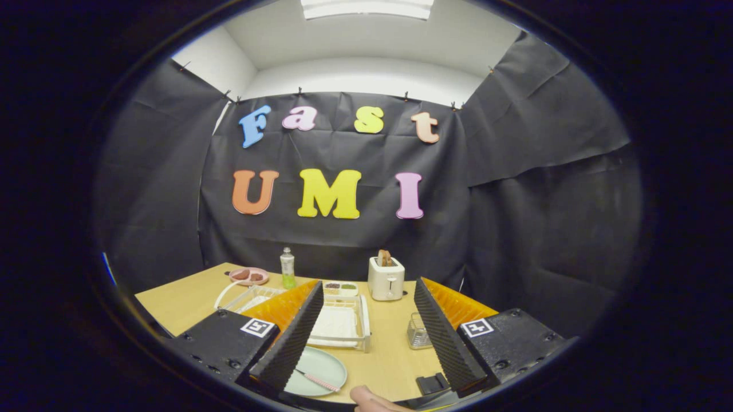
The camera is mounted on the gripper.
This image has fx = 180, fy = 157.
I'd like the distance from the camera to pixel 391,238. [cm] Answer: I'd say 102.6 centimeters.
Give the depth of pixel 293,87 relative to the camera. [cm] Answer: I'd estimate 99.9 centimeters.
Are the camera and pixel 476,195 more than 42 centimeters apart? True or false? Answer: True.
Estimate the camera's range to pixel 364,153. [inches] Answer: Estimated at 40.6 inches.
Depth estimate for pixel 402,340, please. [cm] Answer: I'd estimate 38.1 centimeters.
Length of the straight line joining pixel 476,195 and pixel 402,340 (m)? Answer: I get 0.975 meters.
